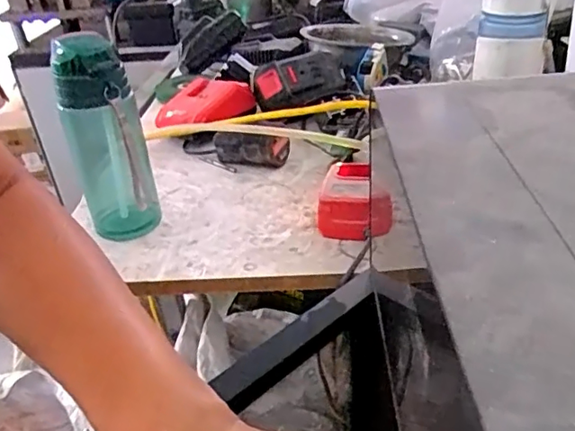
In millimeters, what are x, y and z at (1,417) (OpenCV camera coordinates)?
(-471, 332, 930)

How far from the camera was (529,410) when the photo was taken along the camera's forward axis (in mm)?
127

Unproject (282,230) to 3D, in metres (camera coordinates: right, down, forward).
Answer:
(-0.005, 0.015, 0.560)

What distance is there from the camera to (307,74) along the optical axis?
0.764 metres

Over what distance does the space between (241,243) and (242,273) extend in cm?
4.9

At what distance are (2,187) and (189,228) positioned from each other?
257 mm

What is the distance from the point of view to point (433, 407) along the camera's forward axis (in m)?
0.332

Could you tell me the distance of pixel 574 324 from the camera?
14.8 centimetres

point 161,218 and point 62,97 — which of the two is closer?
point 62,97

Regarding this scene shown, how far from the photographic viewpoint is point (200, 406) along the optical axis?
0.276 m

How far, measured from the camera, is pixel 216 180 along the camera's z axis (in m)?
0.664

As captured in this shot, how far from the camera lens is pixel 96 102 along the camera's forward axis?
19.67 inches

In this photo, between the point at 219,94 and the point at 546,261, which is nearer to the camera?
the point at 546,261

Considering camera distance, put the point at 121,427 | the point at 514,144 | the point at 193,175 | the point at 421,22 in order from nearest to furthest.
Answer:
the point at 514,144, the point at 121,427, the point at 193,175, the point at 421,22

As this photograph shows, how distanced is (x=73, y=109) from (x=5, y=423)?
691 millimetres

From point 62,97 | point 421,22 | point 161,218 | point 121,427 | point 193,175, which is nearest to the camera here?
point 121,427

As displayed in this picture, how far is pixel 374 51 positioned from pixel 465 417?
0.615 m

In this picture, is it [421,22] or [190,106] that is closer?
[190,106]

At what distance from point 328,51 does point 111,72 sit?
43.3 cm

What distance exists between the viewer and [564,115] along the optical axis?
0.260 m

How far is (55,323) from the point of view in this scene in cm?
29.6

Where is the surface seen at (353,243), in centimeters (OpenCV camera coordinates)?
(6.3, 2.7, 52.8)

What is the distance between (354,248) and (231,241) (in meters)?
0.122
